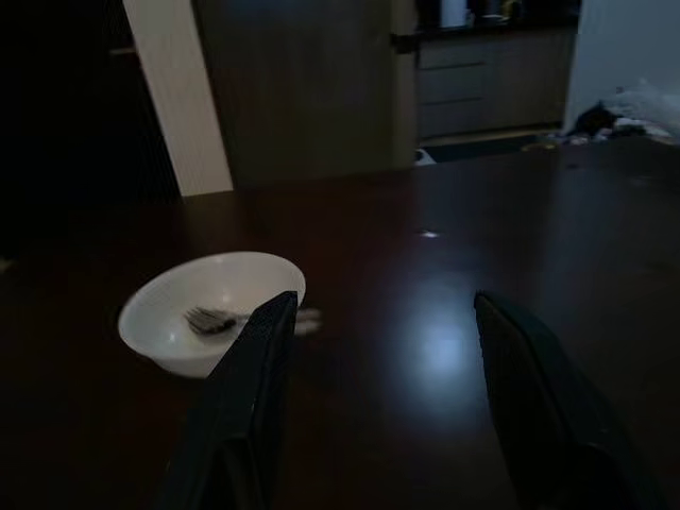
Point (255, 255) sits 40 centimetres from the camera.
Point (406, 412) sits 26 centimetres from the camera.
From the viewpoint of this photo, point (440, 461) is 23 centimetres away.
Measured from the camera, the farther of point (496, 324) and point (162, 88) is point (162, 88).
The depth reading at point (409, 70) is 110 centimetres.
